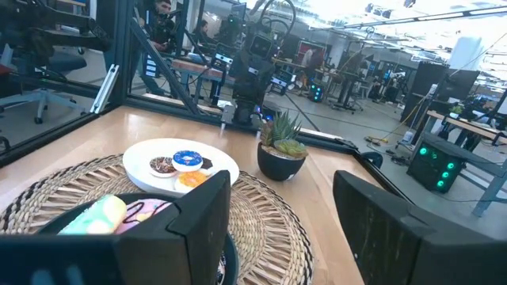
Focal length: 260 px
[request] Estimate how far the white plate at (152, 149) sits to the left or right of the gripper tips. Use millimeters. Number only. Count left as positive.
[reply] 203
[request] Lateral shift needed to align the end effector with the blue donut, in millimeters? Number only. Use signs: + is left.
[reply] 123
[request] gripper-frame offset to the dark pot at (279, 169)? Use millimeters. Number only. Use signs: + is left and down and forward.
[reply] -37, 175, 364
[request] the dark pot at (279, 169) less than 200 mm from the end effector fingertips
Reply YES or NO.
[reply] NO.
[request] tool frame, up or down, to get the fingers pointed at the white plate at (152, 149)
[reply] down
